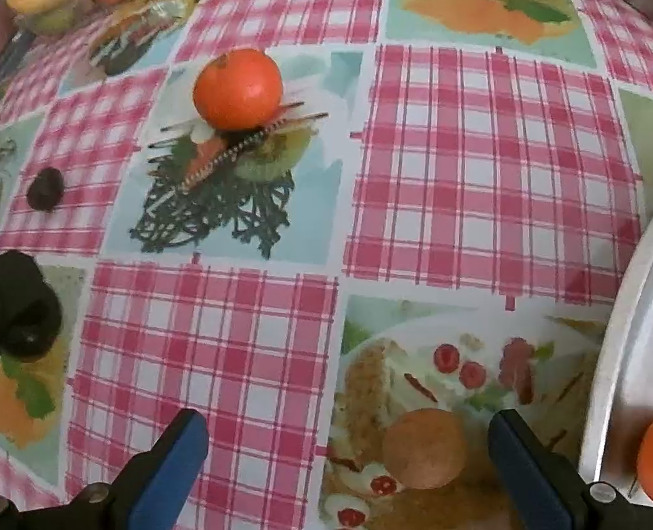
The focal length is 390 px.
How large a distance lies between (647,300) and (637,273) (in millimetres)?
29

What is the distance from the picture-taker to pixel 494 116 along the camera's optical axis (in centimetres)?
14.8

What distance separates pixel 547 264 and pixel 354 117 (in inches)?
3.95

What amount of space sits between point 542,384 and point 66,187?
263mm

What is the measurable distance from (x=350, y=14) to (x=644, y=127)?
0.166 metres

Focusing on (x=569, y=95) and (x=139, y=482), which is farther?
(x=569, y=95)

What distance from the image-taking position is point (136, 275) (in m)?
0.160

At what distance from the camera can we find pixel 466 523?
0.104m

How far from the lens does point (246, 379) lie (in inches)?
5.34

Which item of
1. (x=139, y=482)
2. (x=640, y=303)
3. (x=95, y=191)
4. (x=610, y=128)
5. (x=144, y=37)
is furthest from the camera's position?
(x=144, y=37)

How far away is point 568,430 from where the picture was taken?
0.350ft

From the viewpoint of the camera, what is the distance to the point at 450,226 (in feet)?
0.452

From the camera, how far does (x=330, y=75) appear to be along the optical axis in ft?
0.563

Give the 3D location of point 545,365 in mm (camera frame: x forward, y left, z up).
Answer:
(116, -77, -34)

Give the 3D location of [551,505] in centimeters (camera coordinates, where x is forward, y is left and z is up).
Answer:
(6.2, -5.0, -5.2)

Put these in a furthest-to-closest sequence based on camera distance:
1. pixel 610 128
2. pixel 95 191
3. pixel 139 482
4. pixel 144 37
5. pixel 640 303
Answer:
pixel 144 37
pixel 95 191
pixel 610 128
pixel 640 303
pixel 139 482

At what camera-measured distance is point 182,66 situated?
0.653 ft

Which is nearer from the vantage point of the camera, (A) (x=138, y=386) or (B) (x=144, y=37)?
(A) (x=138, y=386)

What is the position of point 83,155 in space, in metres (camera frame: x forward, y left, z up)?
(0.197, 0.150, 0.072)

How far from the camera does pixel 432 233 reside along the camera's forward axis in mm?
138

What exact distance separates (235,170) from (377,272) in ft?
0.260

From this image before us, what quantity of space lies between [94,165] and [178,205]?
80mm

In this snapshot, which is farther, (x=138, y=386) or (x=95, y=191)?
(x=95, y=191)
